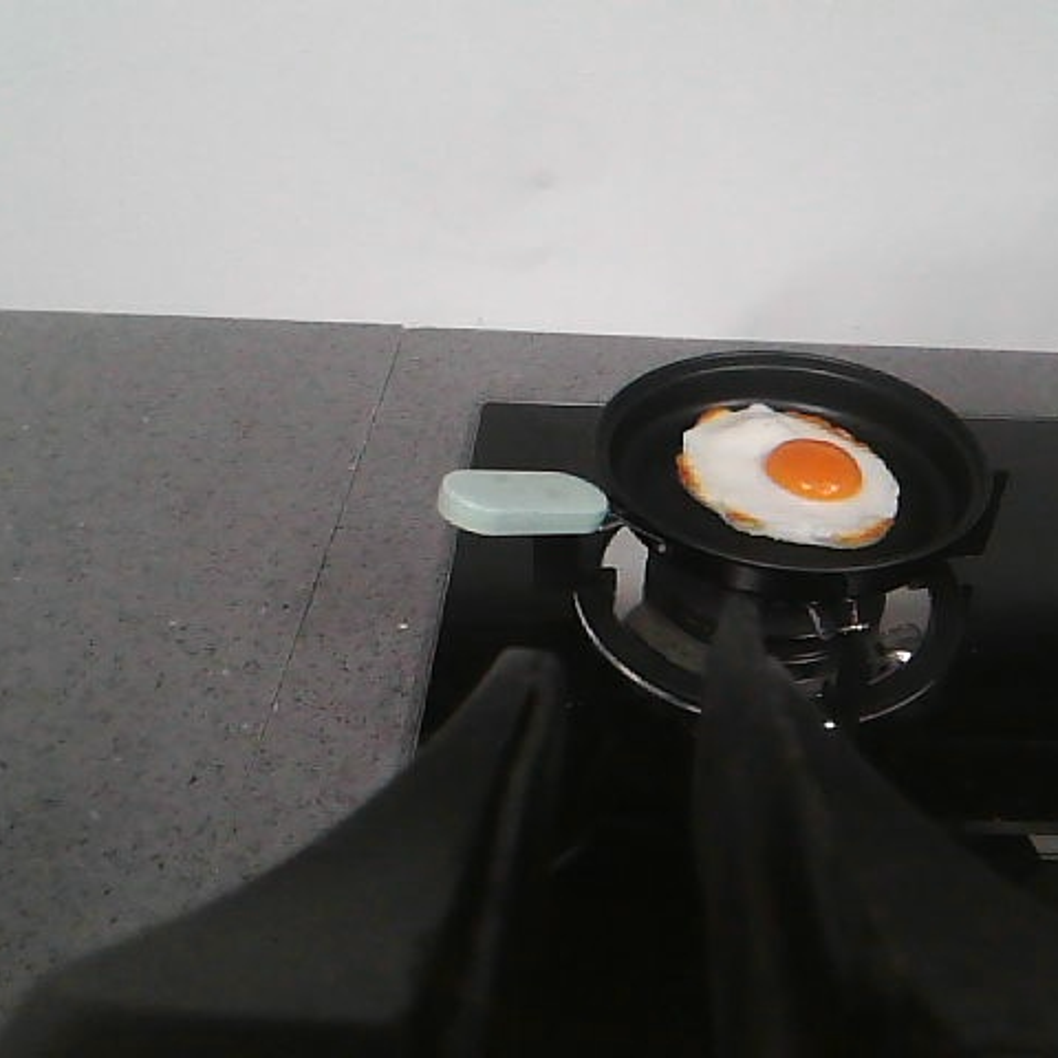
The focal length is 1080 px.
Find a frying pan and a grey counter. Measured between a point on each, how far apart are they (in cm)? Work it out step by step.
Frying pan: at (653, 463), depth ≈ 46.0 cm
Grey counter: at (166, 554), depth ≈ 50.8 cm
Offset across the image ≈ 23.1 cm
Depth offset = 50.8 − 46.0 = 4.8 cm
Distance = √(offset across the image² + depth offset²) = √(23.1² + 4.8²) = 23.6 cm
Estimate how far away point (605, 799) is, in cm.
40.0
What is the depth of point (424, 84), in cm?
62.2
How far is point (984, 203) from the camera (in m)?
0.675
